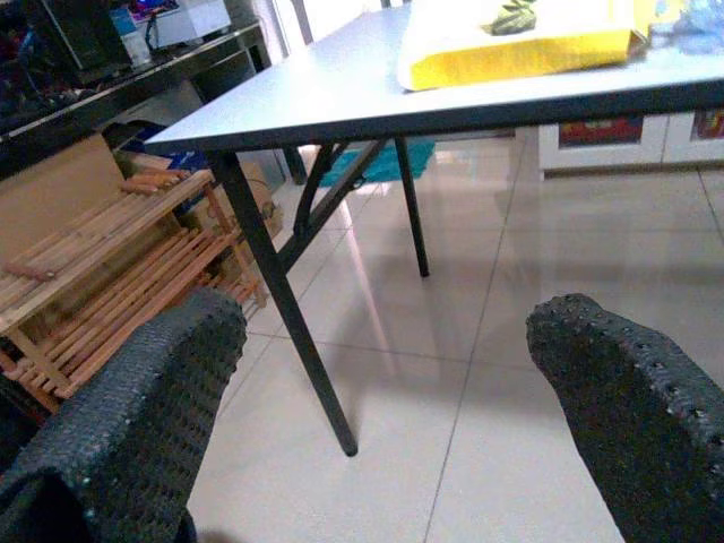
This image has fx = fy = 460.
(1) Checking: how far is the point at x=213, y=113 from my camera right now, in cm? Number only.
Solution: 57.9
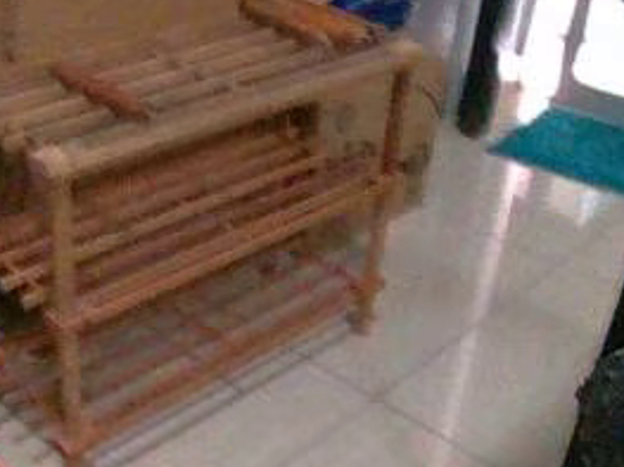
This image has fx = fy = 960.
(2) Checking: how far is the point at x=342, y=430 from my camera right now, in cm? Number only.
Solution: 124.4
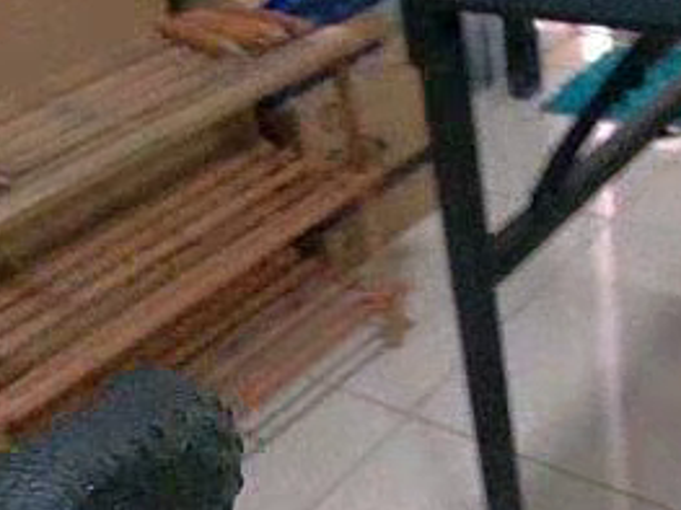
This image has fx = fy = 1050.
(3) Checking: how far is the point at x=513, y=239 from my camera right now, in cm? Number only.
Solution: 77.4
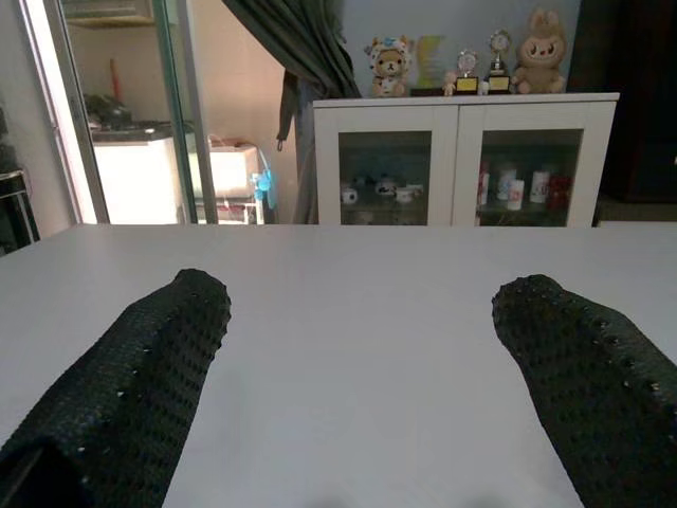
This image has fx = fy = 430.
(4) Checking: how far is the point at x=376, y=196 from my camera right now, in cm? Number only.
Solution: 109.9
